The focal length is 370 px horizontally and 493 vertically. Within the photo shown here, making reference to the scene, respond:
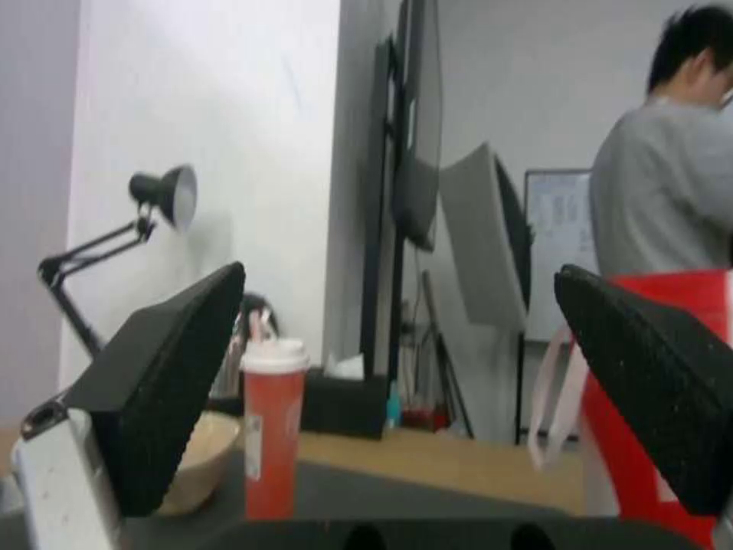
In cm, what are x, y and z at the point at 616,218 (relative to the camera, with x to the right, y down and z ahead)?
(71.2, -12.0, 105.0)

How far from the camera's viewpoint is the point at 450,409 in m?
2.75

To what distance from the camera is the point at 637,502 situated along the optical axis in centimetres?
35.2

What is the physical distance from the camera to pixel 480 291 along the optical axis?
193.3cm

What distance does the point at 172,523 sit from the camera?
0.50m

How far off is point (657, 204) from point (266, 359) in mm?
1047

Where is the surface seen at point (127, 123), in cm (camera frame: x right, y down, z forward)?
(-72.1, -34.2, 111.8)

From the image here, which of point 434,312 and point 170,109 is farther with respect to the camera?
point 434,312

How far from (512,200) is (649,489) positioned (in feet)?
5.23

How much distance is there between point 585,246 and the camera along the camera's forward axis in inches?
96.54

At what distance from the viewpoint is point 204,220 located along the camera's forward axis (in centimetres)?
105.2

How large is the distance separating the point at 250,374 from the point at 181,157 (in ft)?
2.66

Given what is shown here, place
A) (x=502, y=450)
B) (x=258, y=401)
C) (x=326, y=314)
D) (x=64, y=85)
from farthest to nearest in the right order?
(x=64, y=85)
(x=326, y=314)
(x=502, y=450)
(x=258, y=401)

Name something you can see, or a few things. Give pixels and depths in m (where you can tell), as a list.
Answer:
- tall red cup (272, 429): 0.458 m
- beige paper-pulp bowl (195, 462)
- takeout bag (621, 450): 0.363 m

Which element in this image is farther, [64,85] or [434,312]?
[434,312]

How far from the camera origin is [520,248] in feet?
5.84

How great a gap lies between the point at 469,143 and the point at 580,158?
80.8 cm

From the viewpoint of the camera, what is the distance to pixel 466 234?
1.93 meters
